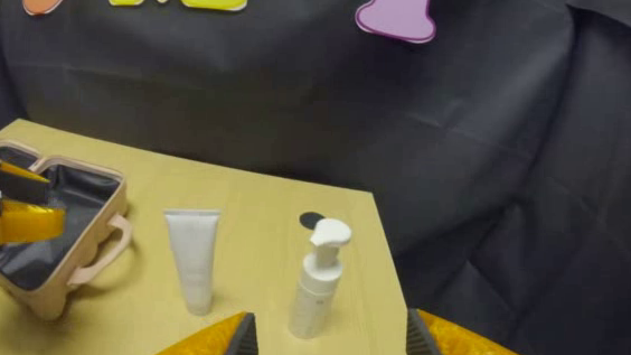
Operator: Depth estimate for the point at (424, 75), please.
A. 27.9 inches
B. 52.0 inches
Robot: A. 27.9 inches
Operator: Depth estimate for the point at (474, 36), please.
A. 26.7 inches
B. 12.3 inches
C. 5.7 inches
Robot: A. 26.7 inches
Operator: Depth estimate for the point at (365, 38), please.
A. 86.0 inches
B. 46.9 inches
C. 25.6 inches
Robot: C. 25.6 inches
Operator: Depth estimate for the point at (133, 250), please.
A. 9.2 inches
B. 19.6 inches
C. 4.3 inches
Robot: B. 19.6 inches
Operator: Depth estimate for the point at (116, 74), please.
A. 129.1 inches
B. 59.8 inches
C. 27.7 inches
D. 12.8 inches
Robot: C. 27.7 inches
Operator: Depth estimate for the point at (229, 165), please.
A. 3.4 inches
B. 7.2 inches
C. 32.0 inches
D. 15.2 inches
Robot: C. 32.0 inches
